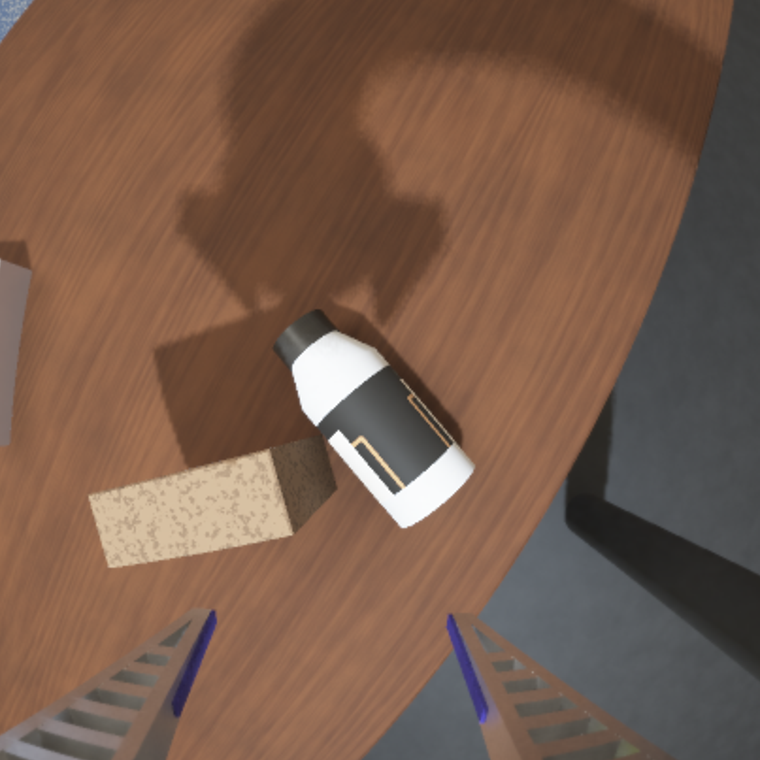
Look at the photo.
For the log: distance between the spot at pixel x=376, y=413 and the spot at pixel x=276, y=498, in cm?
6.5 centimetres
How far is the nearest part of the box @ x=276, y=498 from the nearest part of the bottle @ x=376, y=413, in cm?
0.4 centimetres
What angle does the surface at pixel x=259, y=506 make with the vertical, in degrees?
90 degrees
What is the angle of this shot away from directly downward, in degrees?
5 degrees
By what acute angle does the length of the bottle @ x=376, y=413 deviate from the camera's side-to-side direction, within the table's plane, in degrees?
49 degrees
